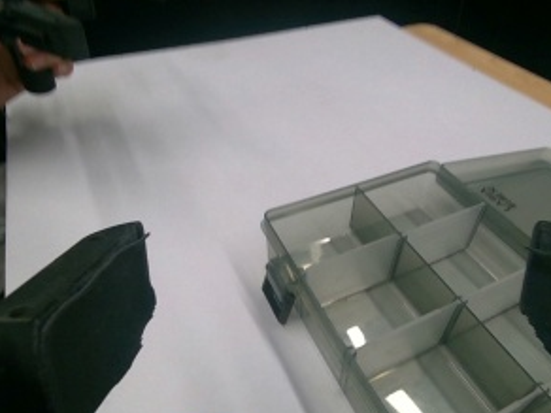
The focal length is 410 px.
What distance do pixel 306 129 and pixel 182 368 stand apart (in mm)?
245

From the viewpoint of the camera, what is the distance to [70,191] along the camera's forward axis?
1.049 feet

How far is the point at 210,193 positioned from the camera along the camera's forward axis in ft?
1.04

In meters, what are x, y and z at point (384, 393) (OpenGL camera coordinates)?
(0.055, -0.094, -0.202)

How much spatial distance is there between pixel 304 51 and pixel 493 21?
44.52 inches

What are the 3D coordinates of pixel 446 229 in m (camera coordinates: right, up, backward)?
(0.104, -0.014, -0.243)

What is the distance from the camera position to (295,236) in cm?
26.2

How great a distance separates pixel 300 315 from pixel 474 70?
0.41 meters

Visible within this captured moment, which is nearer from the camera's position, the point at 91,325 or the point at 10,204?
the point at 91,325

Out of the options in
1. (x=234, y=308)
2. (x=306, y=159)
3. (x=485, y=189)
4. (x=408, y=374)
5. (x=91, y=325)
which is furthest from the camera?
(x=306, y=159)

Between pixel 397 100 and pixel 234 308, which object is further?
pixel 397 100

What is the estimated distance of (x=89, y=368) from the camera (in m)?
0.07

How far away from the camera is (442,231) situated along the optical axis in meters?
0.24

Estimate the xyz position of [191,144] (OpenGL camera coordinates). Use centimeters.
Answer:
(-7.3, 5.5, -36.8)

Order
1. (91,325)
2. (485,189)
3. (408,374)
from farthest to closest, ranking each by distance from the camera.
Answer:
(485,189), (408,374), (91,325)

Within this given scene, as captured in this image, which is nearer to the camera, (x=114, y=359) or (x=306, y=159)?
(x=114, y=359)

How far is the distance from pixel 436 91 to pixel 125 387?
1.347 feet

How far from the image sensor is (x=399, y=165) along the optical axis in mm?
344

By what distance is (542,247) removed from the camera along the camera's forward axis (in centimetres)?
7.7

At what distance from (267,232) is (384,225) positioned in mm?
70

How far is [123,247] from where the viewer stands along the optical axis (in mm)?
79

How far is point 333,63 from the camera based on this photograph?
49.9 centimetres

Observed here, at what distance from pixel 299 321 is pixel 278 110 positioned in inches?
9.55
